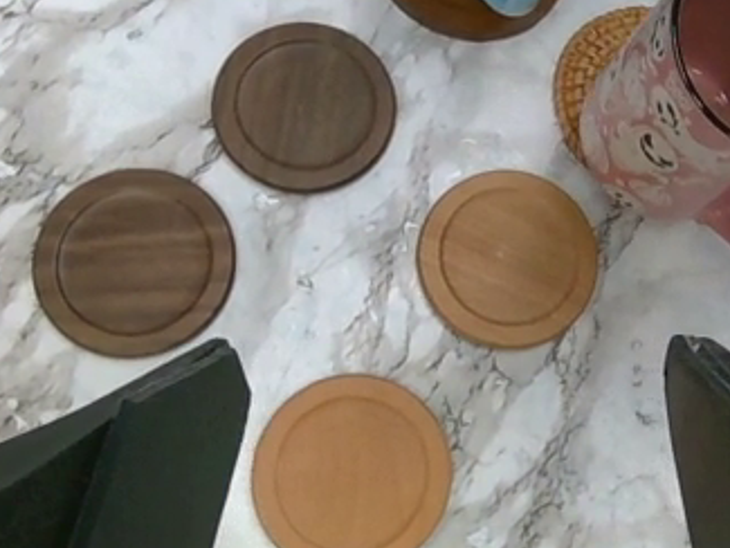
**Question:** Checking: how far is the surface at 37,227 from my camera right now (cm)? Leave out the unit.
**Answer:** 43.6

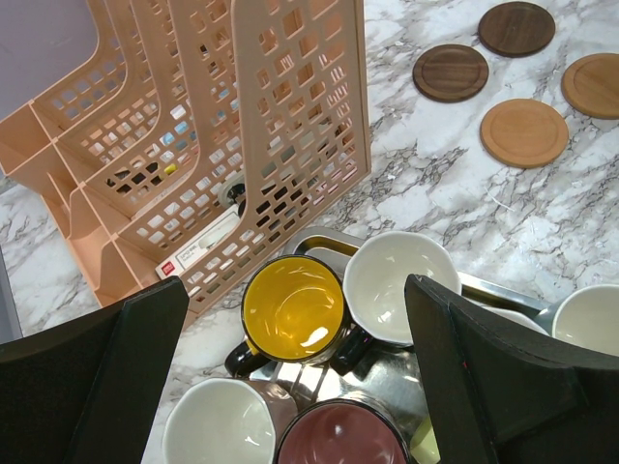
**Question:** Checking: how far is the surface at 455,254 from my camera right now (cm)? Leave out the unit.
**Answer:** 38.9

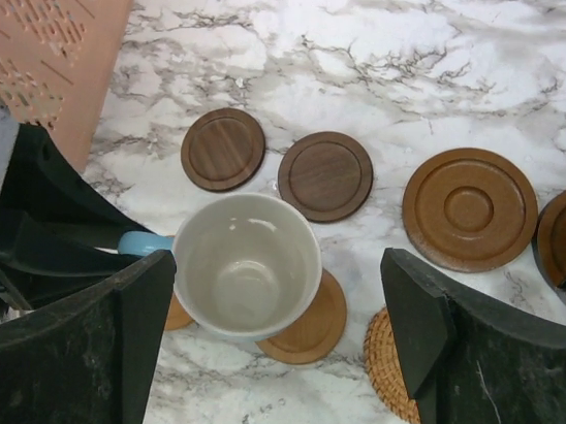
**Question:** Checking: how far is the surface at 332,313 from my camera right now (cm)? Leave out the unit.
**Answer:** 35.2

